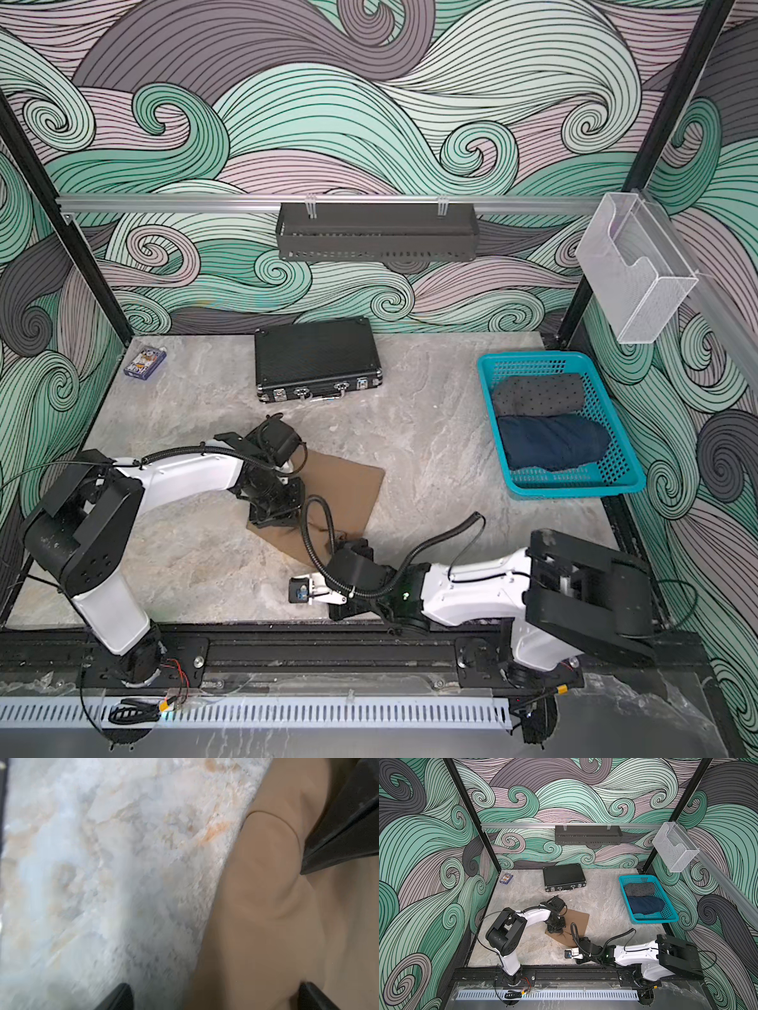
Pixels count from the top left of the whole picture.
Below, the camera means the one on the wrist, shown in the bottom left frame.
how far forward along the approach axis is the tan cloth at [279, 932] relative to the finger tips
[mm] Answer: 27mm
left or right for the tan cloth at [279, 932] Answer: right
